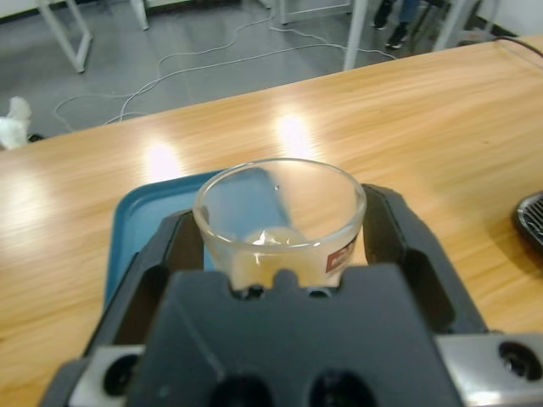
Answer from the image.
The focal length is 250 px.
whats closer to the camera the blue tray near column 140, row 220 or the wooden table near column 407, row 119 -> blue tray
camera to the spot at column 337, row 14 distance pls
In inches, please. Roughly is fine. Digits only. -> 95
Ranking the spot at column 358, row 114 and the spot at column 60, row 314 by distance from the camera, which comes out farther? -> spot at column 358, row 114
